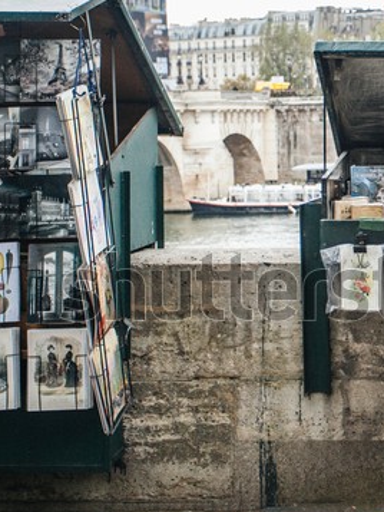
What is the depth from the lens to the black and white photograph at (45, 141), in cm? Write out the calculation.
Opposite edges: (36, 105), (51, 167)
Real size across the view ~ 20.3 cm
Apparent size = sqrt((51 - 36)**2 + (167 - 105)**2) = 64 px
Focal length ~ 1280 px
Depth = focal length * real size / apparent size = 1280 * 20.3 / 64 = 406.0 cm
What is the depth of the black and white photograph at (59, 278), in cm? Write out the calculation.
Opposite edges: (55, 242), (55, 323)
Real size across the view ~ 27.0 cm
Apparent size = 323 - 242 = 81 px
Depth = focal length * real size / apparent size = 1280 * 27.0 / 81 = 426.7 cm
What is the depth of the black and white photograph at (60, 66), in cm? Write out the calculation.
Opposite edges: (19, 70), (100, 70)
Real size across the view ~ 26.4 cm
Apparent size = 100 - 19 = 81 px
Depth = focal length * real size / apparent size = 1280 * 26.4 / 81 = 417.2 cm
